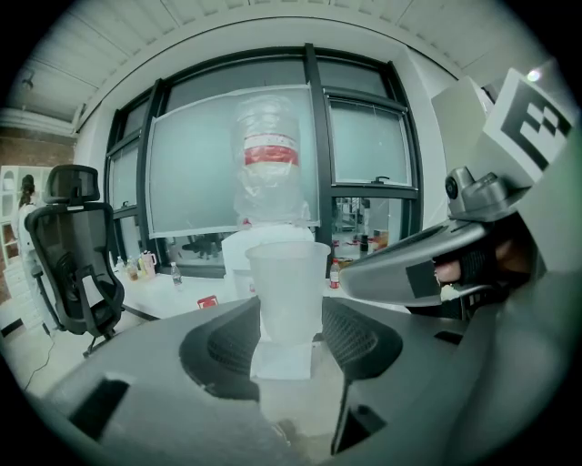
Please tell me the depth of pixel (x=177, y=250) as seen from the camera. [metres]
1.193 m
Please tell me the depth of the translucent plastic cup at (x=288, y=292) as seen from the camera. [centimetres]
8.9 cm
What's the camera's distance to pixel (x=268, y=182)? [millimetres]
413 mm
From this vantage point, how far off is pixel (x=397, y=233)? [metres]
1.243 m
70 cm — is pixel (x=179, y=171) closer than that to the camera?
no
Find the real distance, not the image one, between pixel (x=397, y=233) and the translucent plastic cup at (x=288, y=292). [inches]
63.5 in
